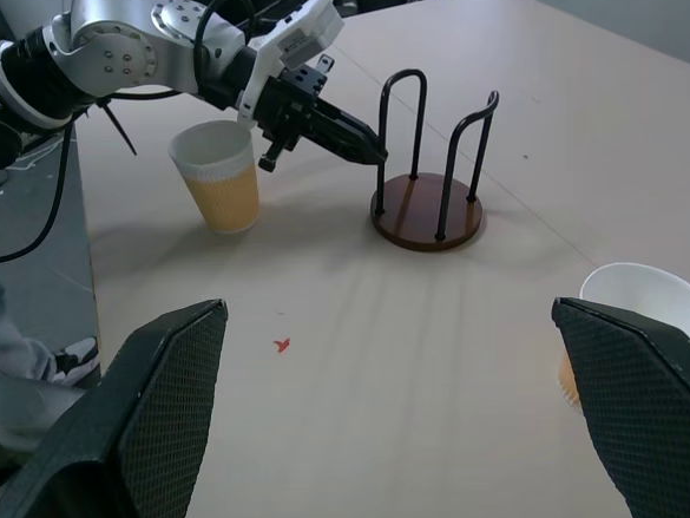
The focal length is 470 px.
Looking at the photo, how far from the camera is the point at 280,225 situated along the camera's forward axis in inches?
17.28

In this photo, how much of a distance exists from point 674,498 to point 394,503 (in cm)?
22.9

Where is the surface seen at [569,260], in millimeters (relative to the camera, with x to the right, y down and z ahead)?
(188, 1, 394)

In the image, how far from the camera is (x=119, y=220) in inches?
17.91

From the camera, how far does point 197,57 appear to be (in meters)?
0.342

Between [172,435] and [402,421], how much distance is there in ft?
0.825

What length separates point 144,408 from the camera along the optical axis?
6.3 cm

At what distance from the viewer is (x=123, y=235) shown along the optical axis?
1.443 ft

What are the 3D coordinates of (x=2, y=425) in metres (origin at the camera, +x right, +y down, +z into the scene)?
(-0.316, 0.154, 0.423)

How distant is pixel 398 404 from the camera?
31.0cm

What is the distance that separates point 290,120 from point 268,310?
15.0 centimetres

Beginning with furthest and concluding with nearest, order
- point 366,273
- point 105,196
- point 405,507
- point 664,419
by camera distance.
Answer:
point 105,196 → point 366,273 → point 405,507 → point 664,419

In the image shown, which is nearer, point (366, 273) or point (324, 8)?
point (324, 8)

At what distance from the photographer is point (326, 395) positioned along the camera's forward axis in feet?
1.036

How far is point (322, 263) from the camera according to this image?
0.403 meters

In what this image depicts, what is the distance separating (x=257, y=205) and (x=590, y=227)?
0.303 m

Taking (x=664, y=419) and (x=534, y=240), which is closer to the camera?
(x=664, y=419)

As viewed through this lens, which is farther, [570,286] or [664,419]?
[570,286]

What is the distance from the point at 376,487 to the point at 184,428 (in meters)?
0.229

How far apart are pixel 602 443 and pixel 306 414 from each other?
243 mm

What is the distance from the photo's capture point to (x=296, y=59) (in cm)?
34.2

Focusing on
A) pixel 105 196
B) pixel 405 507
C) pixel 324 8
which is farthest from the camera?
pixel 105 196

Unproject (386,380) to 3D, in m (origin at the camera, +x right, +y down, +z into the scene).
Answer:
(0.029, 0.085, 0.323)
